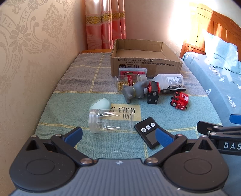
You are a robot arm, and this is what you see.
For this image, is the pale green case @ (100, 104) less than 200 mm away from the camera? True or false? false
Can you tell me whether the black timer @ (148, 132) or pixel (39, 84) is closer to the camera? the black timer @ (148, 132)
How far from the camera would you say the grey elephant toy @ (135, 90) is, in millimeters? 289 mm
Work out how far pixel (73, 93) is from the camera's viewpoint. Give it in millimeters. 333 mm
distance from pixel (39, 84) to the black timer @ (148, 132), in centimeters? 33.4 cm
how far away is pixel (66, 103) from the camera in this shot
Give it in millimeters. 303 mm
